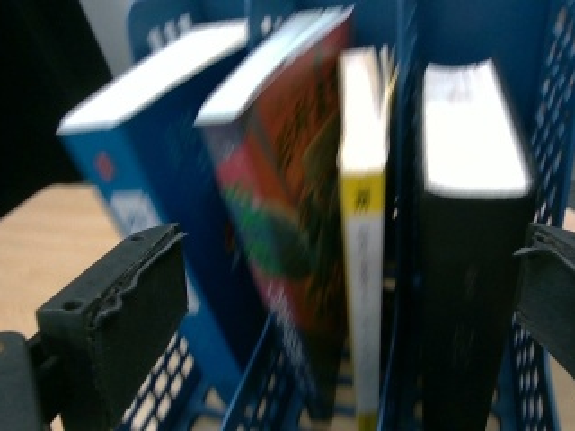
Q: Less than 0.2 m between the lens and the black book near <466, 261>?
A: Yes
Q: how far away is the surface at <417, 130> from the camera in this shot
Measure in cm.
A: 18.0 cm
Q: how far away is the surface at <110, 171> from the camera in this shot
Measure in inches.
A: 7.0 in
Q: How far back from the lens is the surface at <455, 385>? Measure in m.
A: 0.194 m
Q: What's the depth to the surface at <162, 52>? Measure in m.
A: 0.245 m
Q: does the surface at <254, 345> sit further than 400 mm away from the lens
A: No
